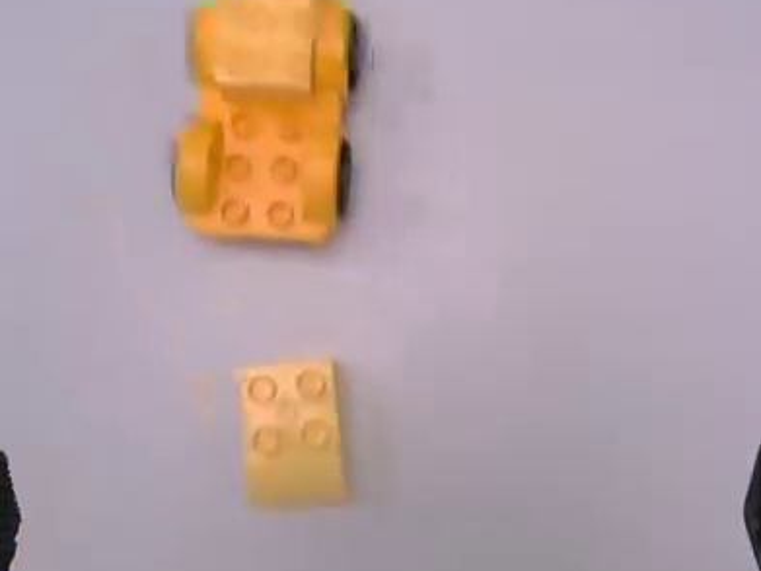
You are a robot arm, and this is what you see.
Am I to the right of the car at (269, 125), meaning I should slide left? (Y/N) Y.
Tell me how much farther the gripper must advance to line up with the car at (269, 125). 18.7 cm.
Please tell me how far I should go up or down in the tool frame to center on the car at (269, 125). Down 2.1 cm.
